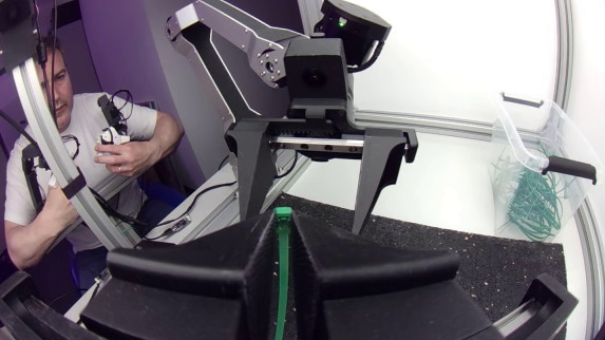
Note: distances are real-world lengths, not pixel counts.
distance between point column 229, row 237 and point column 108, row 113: 64 cm.
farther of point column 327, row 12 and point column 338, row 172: Point column 338, row 172.
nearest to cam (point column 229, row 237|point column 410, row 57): Point column 229, row 237.
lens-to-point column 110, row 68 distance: 135 cm.
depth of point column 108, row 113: 46 cm.
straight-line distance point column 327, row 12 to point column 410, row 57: 47 cm.
